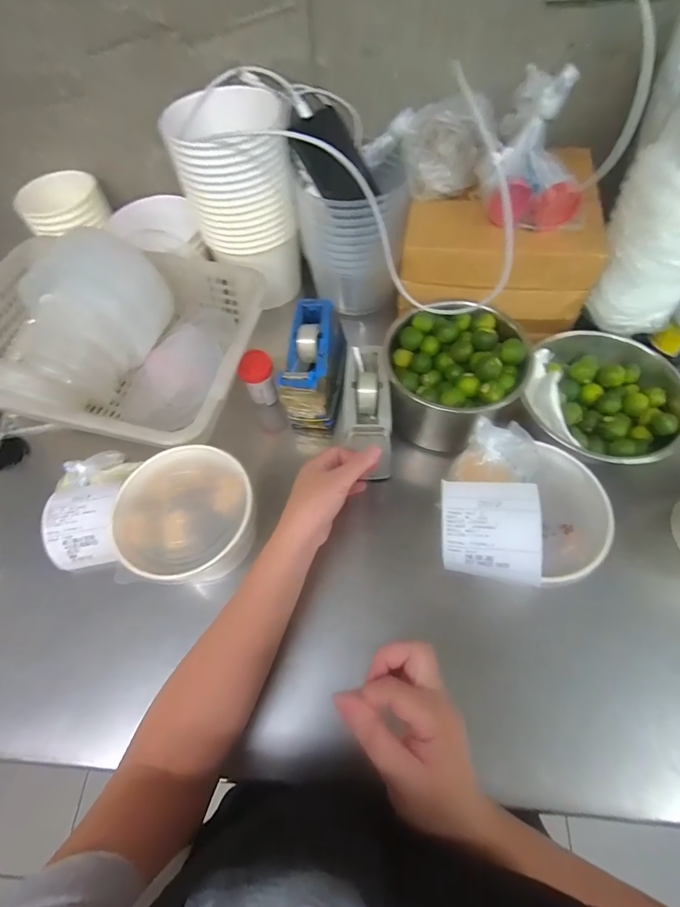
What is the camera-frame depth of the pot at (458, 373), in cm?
47.4
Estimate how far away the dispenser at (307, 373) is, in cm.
50.8
